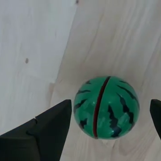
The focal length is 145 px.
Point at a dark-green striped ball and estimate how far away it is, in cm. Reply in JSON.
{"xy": [106, 107], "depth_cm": 11.8}
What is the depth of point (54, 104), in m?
0.180
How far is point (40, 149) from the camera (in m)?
0.062
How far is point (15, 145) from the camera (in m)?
0.046
